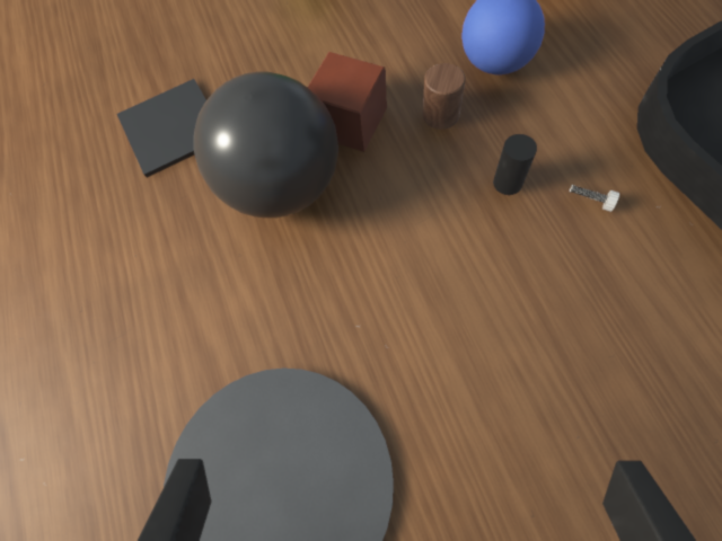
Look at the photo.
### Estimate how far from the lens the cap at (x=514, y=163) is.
23.4 centimetres

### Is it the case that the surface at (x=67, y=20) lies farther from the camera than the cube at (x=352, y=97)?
Yes

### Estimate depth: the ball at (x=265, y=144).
20.7 centimetres

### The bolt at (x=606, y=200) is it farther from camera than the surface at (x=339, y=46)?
No

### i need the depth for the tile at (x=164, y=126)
28.8 centimetres

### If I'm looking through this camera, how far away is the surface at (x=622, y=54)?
28.9 centimetres

